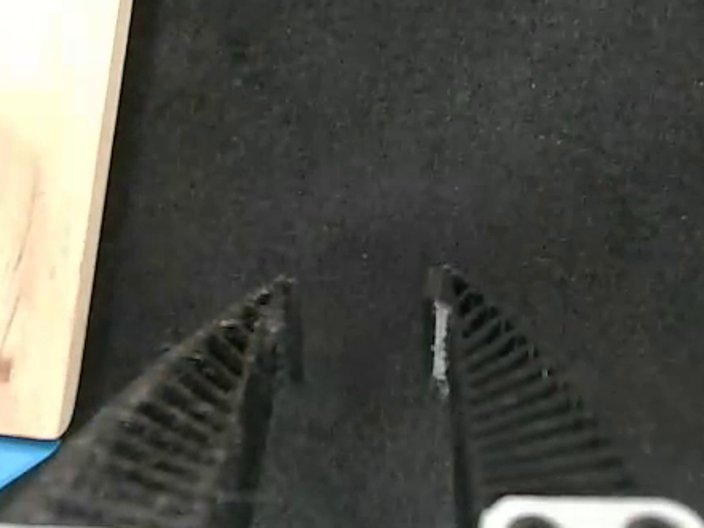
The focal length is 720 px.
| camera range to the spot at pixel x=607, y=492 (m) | 0.085 |
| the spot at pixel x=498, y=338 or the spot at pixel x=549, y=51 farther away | spot at pixel x=549, y=51 |
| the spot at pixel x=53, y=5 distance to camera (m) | 0.139 |
